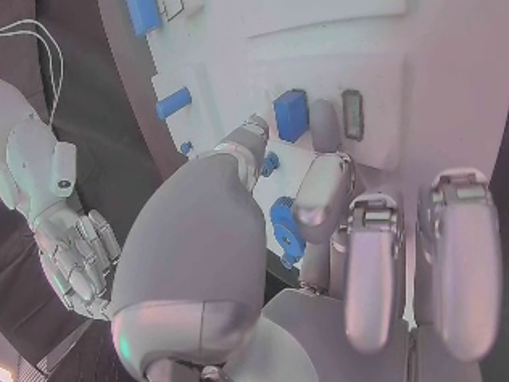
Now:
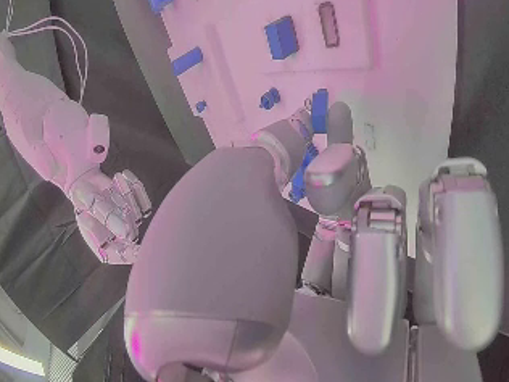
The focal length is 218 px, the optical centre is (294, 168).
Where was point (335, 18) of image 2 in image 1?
[362, 110]
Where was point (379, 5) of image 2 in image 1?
[415, 106]
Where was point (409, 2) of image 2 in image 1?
[451, 111]
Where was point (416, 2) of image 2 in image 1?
[459, 113]
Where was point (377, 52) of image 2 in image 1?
[404, 153]
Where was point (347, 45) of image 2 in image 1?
[371, 143]
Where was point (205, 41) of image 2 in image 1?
[195, 82]
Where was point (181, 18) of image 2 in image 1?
[169, 51]
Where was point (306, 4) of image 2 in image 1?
[328, 84]
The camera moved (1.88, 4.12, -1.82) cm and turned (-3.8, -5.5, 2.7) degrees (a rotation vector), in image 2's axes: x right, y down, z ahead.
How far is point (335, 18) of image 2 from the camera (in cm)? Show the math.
Match in image 1: (362, 110)
Lens distortion: too large to triangulate
Depth: about 12.2 cm
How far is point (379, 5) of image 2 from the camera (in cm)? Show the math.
Match in image 1: (415, 106)
Lens distortion: too large to triangulate
Depth: about 10.7 cm
